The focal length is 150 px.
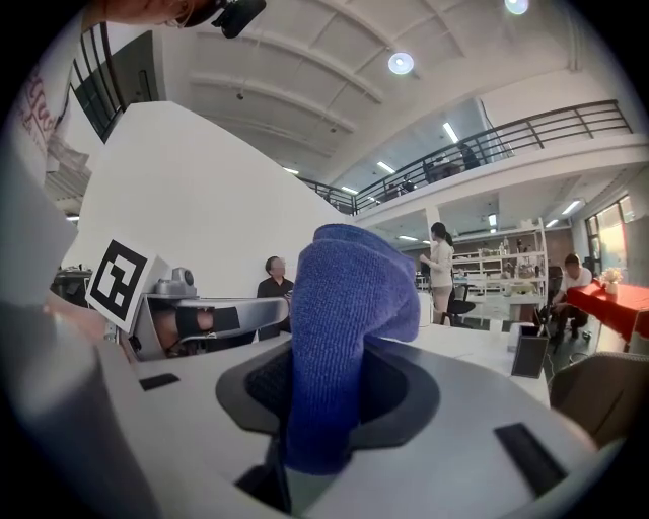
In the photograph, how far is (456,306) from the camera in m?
1.78

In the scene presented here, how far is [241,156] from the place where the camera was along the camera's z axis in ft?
5.44

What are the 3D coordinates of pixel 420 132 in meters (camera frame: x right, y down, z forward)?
(3.060, -4.260, 3.732)

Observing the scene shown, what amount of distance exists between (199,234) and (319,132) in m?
5.72

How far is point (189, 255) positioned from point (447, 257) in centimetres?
282.5

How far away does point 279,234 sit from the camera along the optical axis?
1887 mm

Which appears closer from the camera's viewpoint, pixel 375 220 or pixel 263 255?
pixel 263 255

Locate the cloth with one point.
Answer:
(342,336)

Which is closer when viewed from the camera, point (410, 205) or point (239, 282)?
point (239, 282)

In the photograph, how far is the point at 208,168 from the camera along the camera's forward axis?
1393 mm

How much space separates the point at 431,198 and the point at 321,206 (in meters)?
2.33

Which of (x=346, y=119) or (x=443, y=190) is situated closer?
(x=443, y=190)

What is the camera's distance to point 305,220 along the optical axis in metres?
2.14

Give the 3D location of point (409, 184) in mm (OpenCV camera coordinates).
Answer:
(2228, -2075, 3680)

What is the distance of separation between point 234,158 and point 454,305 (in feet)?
12.07

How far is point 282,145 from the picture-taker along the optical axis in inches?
201.01

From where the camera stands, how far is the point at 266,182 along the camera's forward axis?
6.036 feet

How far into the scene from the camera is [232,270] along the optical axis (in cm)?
150.4
